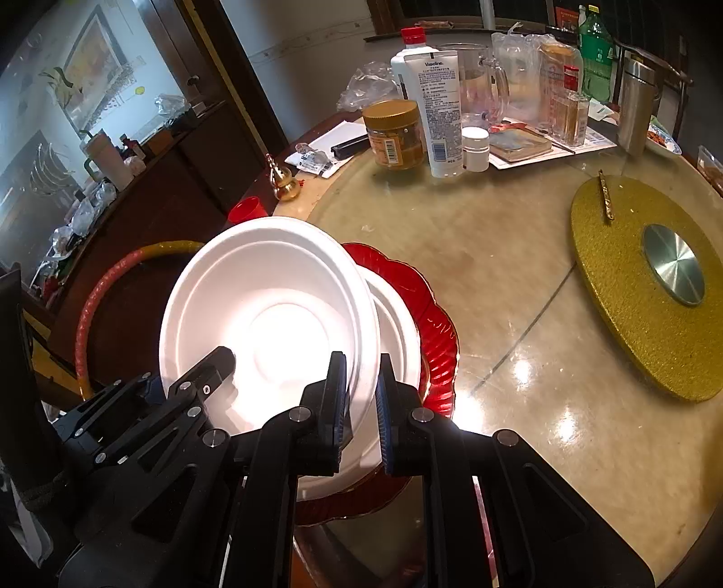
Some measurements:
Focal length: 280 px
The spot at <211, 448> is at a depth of 62 millimeters.
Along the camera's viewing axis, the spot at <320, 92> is 1298 millimeters out.
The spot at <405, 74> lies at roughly 253 millimeters from the camera.
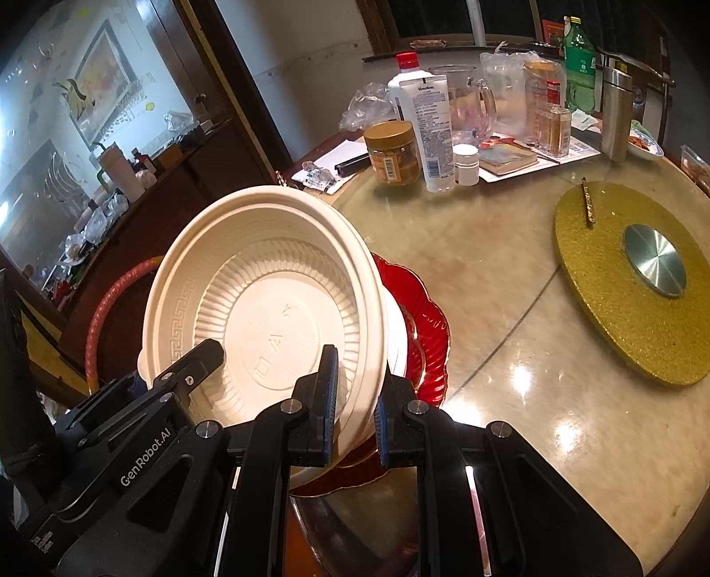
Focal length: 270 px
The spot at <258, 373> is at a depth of 149 millimeters.
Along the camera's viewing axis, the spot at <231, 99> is 1058 millimeters out.
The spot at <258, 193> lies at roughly 126 millimeters from the camera.
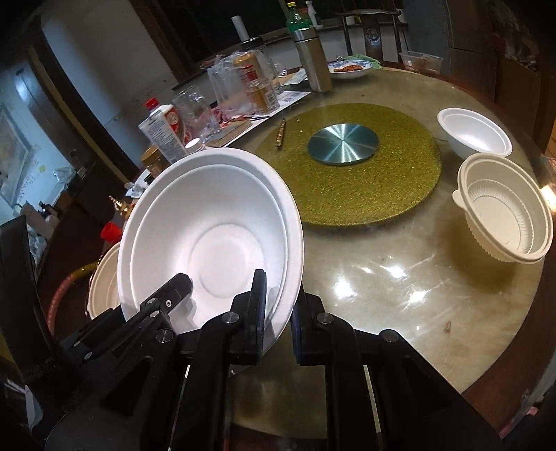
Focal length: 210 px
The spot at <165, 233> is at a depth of 167 millimeters.
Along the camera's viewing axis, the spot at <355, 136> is 315 millimeters out.
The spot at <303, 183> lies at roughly 299 millimeters from the camera.
